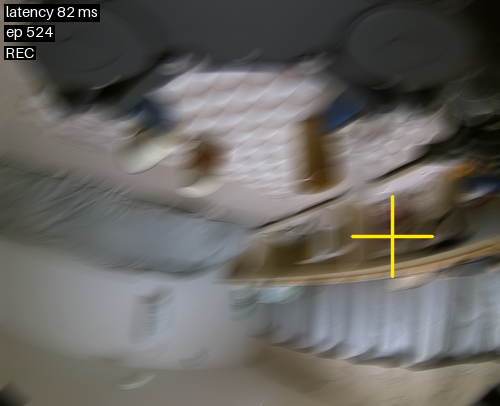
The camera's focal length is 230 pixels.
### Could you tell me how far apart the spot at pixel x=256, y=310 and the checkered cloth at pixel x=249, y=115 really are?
approximately 59.9 in

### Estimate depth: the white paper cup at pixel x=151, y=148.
approximately 16.5 in

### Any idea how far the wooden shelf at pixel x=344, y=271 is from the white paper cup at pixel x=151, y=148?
approximately 27.0 in

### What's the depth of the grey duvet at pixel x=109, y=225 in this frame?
approximately 38.7 in

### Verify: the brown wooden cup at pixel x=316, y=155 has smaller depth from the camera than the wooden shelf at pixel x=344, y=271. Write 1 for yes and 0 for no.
1

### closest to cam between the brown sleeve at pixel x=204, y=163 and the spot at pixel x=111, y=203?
the brown sleeve at pixel x=204, y=163

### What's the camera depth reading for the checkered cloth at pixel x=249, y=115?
approximately 16.1 in

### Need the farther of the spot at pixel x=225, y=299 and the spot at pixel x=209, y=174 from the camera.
the spot at pixel x=225, y=299

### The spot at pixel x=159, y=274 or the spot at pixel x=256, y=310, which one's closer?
the spot at pixel x=159, y=274

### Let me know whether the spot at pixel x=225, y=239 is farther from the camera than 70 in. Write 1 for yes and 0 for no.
0

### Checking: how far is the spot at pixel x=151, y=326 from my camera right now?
approximately 43.6 in

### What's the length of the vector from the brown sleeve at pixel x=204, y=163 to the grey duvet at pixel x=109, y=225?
approximately 31.5 in

